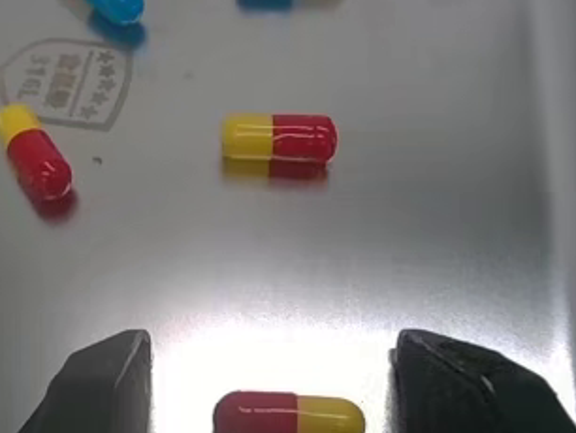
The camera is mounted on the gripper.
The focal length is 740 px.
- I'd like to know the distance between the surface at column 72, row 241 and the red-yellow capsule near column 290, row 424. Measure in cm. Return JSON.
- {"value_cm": 4.4}
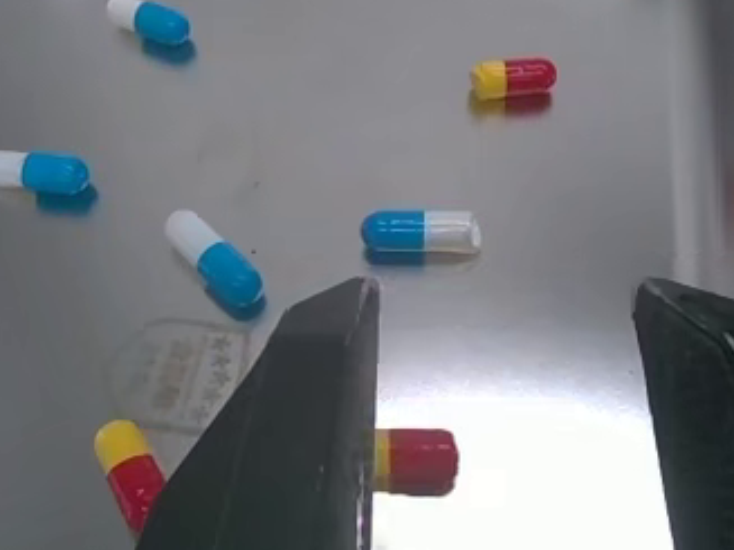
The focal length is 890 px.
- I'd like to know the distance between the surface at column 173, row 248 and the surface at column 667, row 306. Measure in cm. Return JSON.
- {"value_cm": 10.0}
